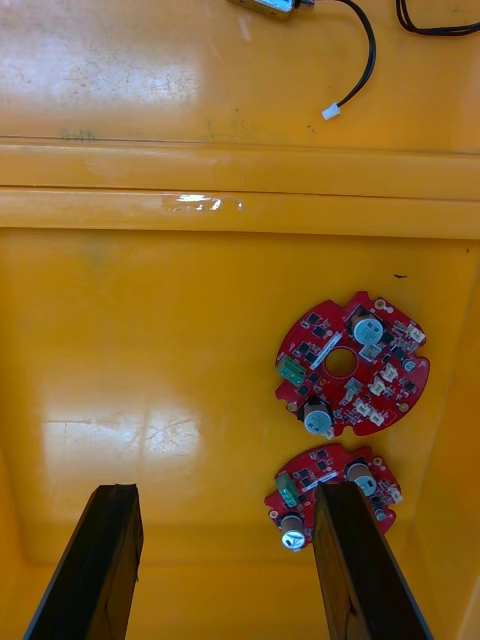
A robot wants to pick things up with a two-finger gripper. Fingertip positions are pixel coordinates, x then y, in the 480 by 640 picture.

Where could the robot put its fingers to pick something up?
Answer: [[315, 62], [391, 108]]

